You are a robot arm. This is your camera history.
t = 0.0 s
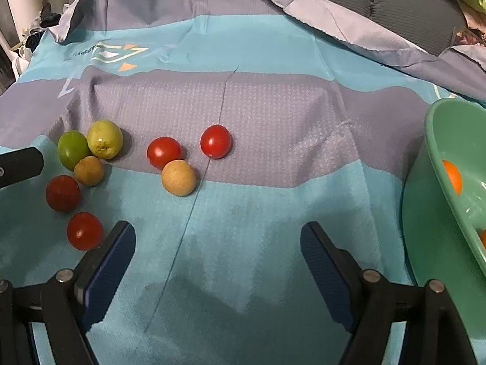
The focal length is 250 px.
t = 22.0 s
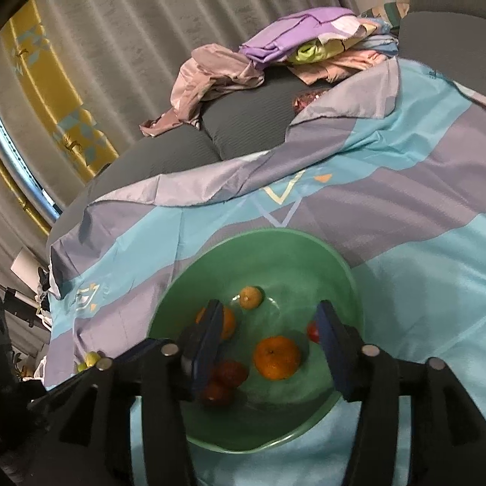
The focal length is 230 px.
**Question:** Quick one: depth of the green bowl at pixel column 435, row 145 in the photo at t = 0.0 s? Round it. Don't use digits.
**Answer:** Ten centimetres.

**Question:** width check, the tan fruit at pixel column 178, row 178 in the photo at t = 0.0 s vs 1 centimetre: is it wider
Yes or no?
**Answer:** Yes.

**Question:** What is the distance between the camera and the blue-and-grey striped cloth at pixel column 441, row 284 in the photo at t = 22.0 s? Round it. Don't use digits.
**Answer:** Twenty centimetres.

